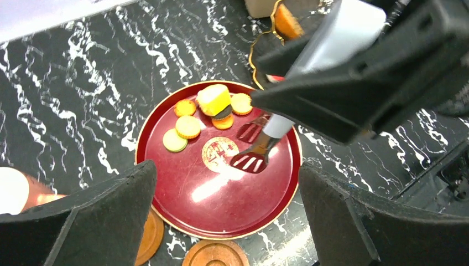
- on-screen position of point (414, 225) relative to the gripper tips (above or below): below
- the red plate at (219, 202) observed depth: 16.6 inches
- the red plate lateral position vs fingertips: left 0.7 inches
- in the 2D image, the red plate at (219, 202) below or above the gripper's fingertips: below
